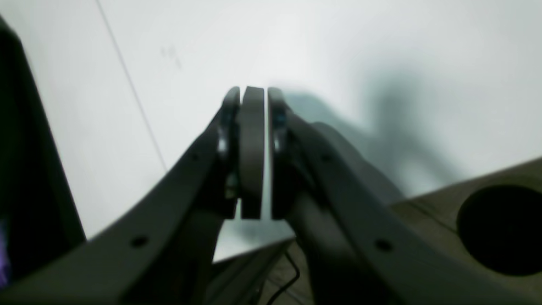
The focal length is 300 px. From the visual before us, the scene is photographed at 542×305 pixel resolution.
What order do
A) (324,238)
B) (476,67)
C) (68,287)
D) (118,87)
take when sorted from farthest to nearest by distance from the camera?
1. (118,87)
2. (476,67)
3. (324,238)
4. (68,287)

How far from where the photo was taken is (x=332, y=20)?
0.14 m

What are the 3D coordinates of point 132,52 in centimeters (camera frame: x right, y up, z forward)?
(-8.2, 5.9, 17.2)

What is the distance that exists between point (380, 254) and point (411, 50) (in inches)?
4.04

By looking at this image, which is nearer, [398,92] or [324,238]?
[324,238]

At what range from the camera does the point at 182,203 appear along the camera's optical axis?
0.07 meters

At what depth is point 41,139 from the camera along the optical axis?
0.669ft

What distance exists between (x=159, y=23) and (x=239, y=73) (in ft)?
0.19

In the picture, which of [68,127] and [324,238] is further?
[68,127]

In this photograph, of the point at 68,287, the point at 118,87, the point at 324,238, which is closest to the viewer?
the point at 68,287

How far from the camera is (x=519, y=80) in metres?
0.12

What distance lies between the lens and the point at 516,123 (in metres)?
0.12

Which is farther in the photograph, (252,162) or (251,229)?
(251,229)

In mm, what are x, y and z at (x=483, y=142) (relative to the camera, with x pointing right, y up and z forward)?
(86, 4, 125)

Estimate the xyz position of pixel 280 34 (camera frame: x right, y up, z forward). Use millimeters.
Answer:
(4, 58, 144)

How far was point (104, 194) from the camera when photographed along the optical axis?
191mm

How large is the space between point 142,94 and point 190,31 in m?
0.05

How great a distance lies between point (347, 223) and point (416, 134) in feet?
0.28

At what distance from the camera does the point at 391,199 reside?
0.451ft

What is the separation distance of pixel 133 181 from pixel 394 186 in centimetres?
14.6

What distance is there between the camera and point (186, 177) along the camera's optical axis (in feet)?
0.25

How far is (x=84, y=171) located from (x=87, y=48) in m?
0.08

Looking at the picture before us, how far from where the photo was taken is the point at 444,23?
0.12m
